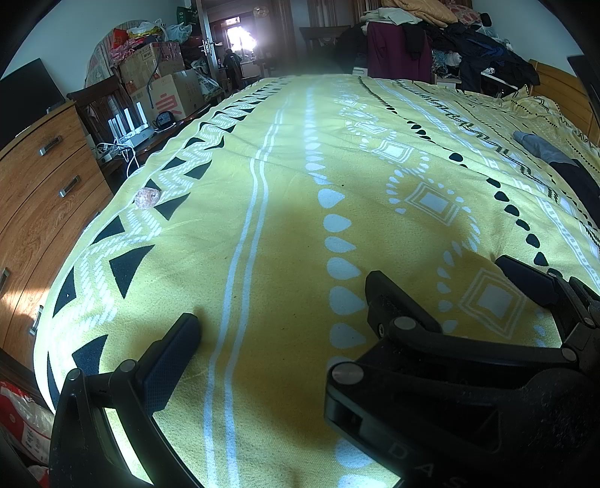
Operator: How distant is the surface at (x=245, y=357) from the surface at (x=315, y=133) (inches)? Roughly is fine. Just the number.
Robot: 11
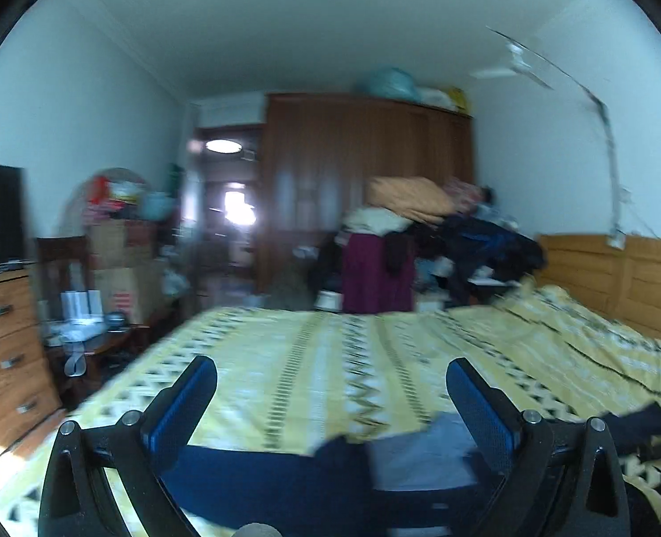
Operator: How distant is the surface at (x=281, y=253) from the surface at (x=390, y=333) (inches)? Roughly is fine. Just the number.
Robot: 51
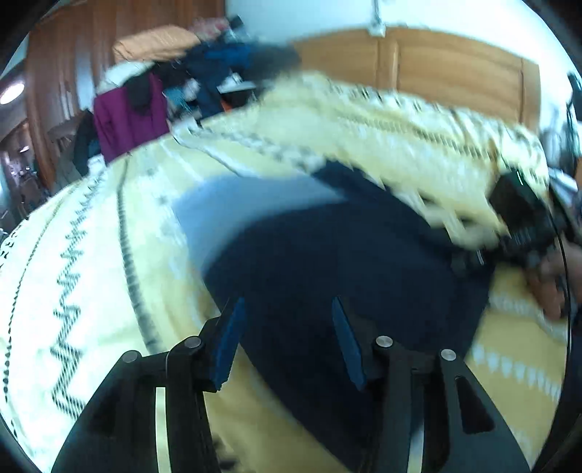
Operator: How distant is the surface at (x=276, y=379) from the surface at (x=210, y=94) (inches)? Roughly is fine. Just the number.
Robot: 57
